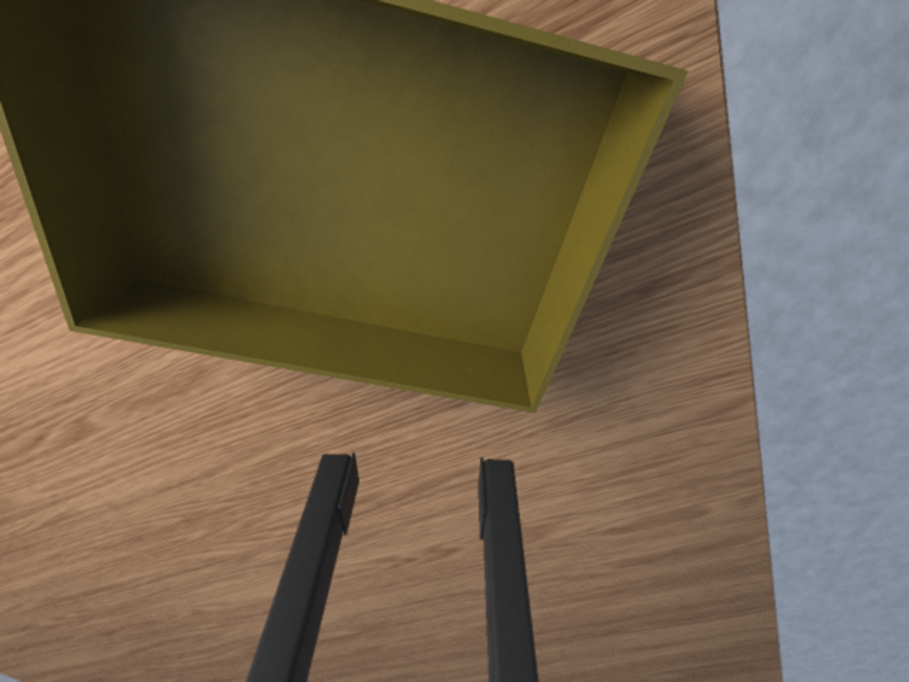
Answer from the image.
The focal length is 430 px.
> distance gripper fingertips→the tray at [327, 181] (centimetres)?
12.5 cm.
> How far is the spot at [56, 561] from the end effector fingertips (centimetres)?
42.7 cm.
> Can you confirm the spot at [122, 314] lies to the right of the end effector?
No.
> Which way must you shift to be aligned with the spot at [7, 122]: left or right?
Left.
